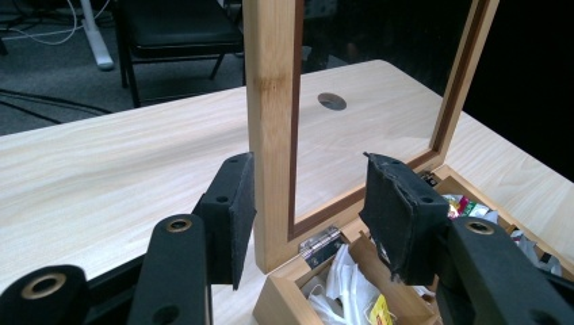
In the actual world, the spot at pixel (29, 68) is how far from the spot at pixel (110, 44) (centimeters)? 40
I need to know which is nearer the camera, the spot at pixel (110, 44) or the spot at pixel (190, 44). spot at pixel (190, 44)
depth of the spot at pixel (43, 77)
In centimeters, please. 131
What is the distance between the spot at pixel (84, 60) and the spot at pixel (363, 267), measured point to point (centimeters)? 174
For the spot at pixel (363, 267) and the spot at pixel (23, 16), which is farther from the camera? spot at pixel (23, 16)
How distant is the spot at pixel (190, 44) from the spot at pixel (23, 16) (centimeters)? 132
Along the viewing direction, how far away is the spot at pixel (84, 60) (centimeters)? 146
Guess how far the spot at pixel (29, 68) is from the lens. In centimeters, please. 133
